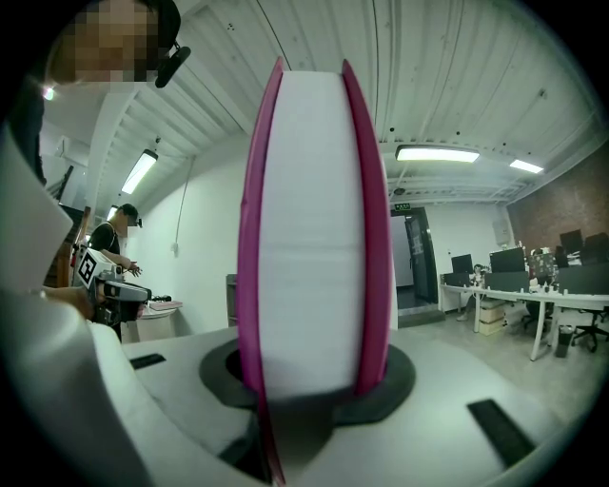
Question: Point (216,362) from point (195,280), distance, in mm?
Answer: approx 1500 mm

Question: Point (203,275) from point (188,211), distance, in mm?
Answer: approx 779 mm

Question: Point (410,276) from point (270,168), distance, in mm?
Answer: approx 4155 mm

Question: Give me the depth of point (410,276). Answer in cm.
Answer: I'd estimate 313.8 cm.

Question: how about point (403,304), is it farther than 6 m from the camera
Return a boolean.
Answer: False

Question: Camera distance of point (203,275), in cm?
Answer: I'd say 111.3 cm.

